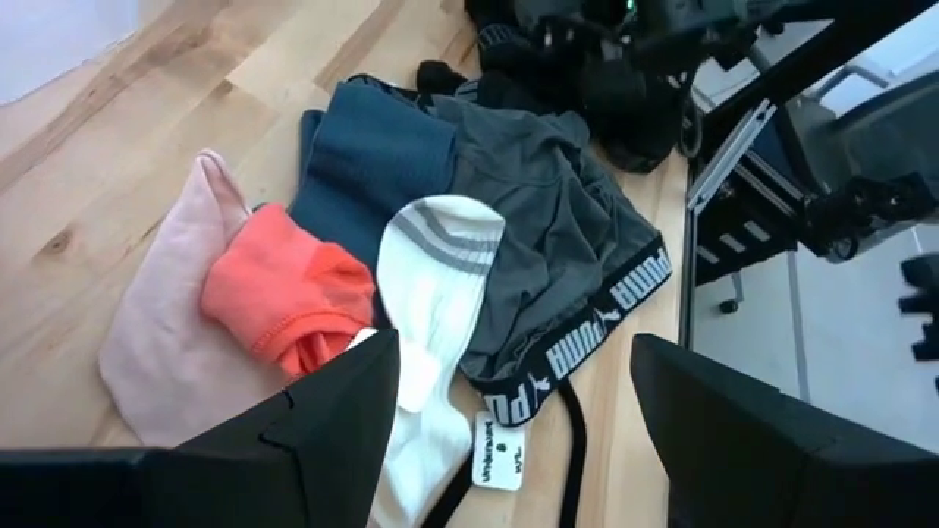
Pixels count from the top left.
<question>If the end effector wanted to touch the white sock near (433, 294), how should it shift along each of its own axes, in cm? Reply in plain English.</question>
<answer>You'd move 3.8 centimetres left, 7.0 centimetres down and 20.1 centimetres forward.</answer>
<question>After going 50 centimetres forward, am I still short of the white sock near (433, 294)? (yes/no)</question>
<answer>No.</answer>
